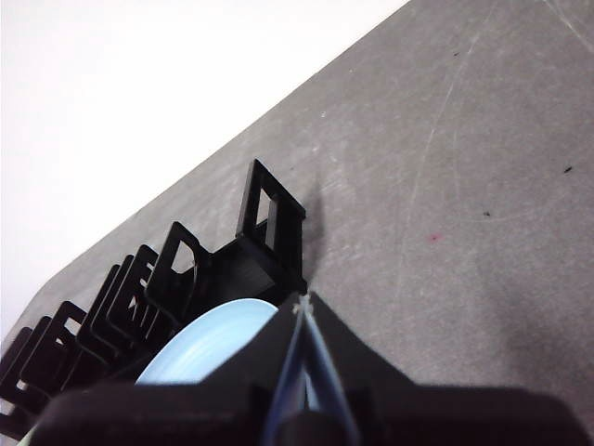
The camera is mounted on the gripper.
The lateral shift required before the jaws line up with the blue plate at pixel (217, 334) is 2.8 inches to the left.
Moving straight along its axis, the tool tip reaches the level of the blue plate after 7.0 inches.
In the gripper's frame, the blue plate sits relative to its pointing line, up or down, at 5.6 inches down.
